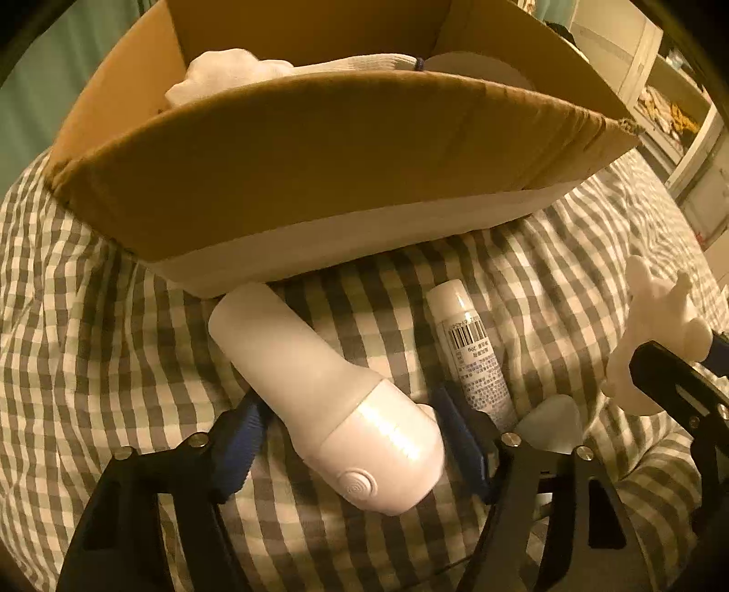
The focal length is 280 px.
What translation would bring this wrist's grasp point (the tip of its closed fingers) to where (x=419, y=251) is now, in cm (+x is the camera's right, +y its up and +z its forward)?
(3.0, 6.1, 0.7)

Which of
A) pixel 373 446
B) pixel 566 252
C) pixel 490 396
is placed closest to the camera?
pixel 373 446

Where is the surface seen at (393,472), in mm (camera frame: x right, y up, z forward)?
(10, -49, 72)

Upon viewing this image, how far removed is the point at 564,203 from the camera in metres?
0.152

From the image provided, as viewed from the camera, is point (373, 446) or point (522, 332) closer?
point (373, 446)

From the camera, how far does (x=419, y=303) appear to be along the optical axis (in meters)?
0.128

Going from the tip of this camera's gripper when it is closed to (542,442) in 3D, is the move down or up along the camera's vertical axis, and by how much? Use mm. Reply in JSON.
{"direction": "down", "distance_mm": 25}

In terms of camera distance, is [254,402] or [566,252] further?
[566,252]

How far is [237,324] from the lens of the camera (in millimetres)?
89

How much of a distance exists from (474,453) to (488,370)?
0.041 meters

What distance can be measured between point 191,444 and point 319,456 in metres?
0.042

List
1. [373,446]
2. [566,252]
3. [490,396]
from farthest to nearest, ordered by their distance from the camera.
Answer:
[566,252]
[490,396]
[373,446]

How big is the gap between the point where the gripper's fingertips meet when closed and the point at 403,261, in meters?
0.060

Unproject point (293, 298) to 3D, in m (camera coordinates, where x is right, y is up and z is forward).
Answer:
(-0.030, 0.003, 0.123)

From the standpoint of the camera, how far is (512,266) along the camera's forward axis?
0.461ft

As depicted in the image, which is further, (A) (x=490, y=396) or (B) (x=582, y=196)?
(B) (x=582, y=196)

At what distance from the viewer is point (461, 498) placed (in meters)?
0.097

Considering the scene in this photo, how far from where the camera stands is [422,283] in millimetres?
132

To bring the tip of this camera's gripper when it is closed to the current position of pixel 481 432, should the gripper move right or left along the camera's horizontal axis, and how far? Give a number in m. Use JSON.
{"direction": "right", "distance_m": 0.040}

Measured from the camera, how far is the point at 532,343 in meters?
0.124

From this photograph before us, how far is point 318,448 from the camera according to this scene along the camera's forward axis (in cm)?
7.4

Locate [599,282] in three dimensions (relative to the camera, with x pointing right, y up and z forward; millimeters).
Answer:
(150, 14, 128)

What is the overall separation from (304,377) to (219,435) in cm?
3.5

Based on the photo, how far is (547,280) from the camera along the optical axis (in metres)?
0.137

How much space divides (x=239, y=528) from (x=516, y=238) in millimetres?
209

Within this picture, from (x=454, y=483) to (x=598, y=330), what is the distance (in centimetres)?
11.7

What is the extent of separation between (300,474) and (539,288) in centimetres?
15.4
